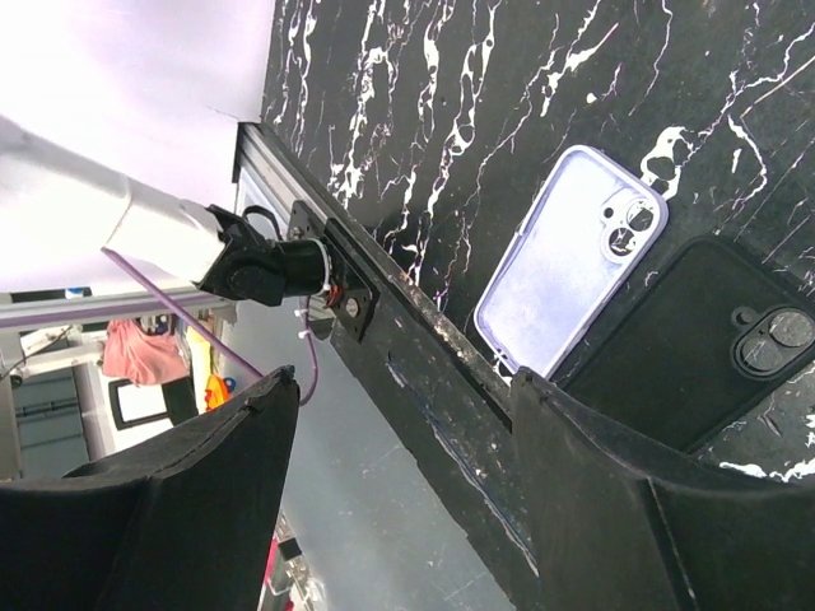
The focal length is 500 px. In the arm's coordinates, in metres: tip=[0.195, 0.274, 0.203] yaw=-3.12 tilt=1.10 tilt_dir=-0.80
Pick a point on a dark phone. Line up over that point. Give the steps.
Dark phone: pixel (717, 334)
Spot straight below the gripper: (690, 317)
Gap right in the image ≈ 0.013 m
Gap up in the image ≈ -0.007 m
Image right, in the arm's axes = (cos(yaw), sin(yaw)) = (cos(-3.12), sin(-3.12)) = (-1.000, -0.022)
Image up, in the arm's axes = (-sin(yaw), cos(yaw)) = (0.022, -1.000)
Move = gap right * image right + gap up * image up = 0.013 * (-1.000, -0.022) + (-0.007) * (0.022, -1.000) = (-0.013, 0.007) m
Target = tip + move = (0.195, 0.274) + (-0.013, 0.007) = (0.182, 0.281) m
Length of the move = sqrt((-0.013)^2 + 0.007^2) = 0.015 m
Already lined up (within 0.02 m)? 0.015 < 0.02, so yes
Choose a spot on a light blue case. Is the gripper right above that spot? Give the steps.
Light blue case: pixel (569, 255)
Spot straight below the gripper: (690, 317)
Gap right in the image ≈ -0.075 m
Gap up in the image ≈ 0.030 m
Image right, in the arm's axes = (cos(yaw), sin(yaw)) = (cos(-3.12), sin(-3.12)) = (-1.000, -0.022)
Image up, in the arm's axes = (-sin(yaw), cos(yaw)) = (0.022, -1.000)
Move = gap right * image right + gap up * image up = -0.075 * (-1.000, -0.022) + 0.030 * (0.022, -1.000) = (0.076, -0.028) m
Target = tip + move = (0.195, 0.274) + (0.076, -0.028) = (0.271, 0.246) m
Length of the move = sqrt(0.076^2 + (-0.028)^2) = 0.081 m
Lined up (within 0.02 m)? 0.081 >= 0.02, so no
